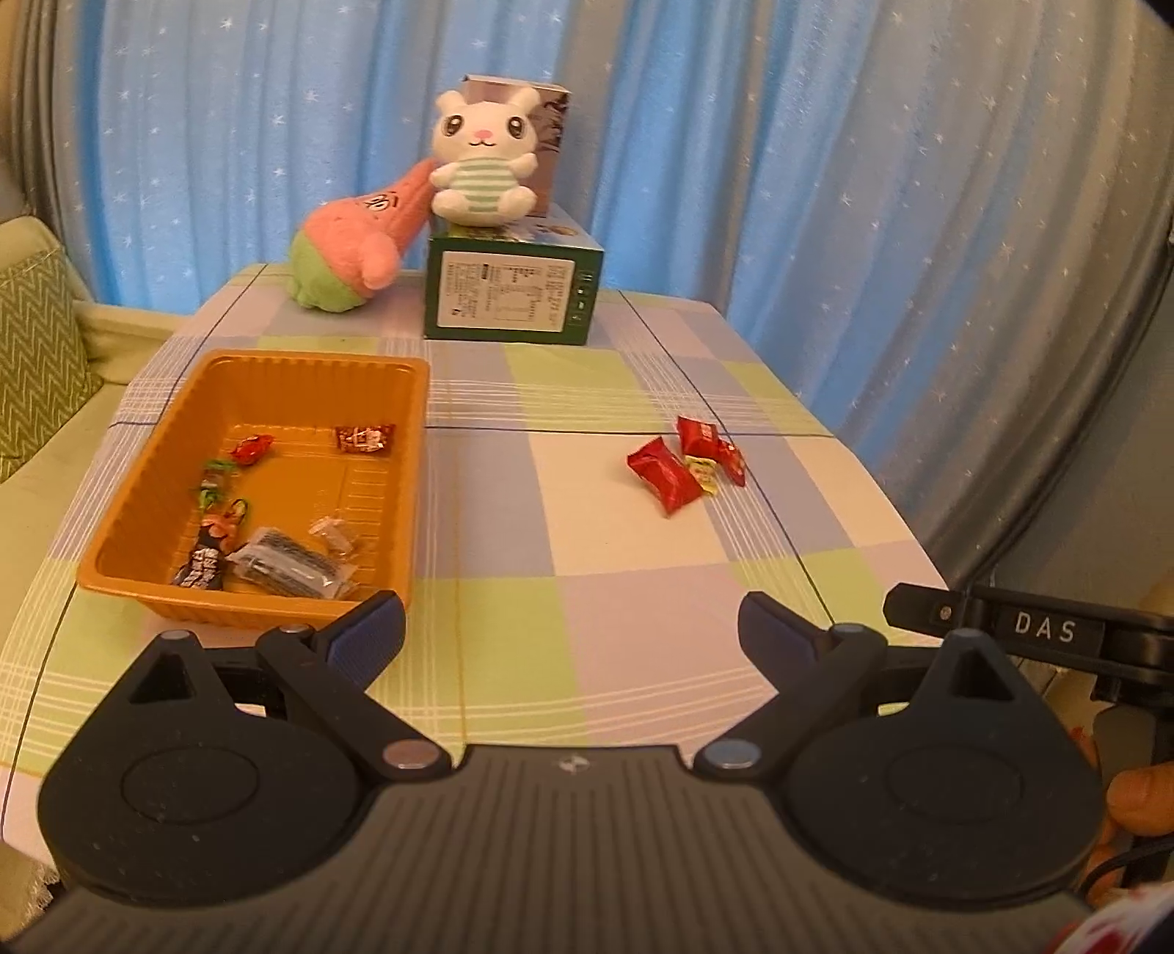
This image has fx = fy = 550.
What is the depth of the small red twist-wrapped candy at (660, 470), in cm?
48.8
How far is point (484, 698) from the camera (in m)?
0.308
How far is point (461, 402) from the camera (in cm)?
54.4
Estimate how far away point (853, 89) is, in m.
0.699
